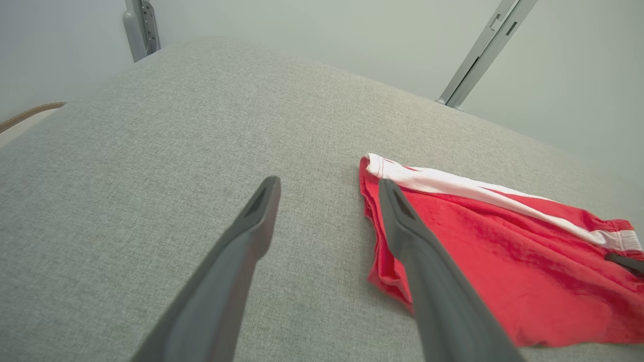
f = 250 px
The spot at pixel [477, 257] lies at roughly twenty-two centimetres from the camera.
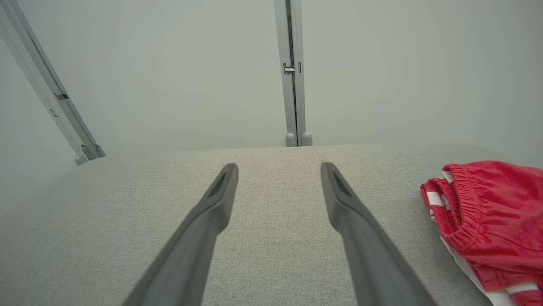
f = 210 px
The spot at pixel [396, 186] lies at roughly thirty-four centimetres from the camera.
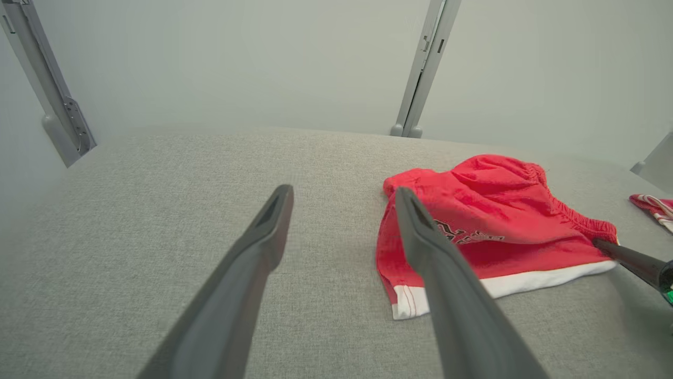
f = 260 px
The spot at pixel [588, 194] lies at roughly forty centimetres from the camera.
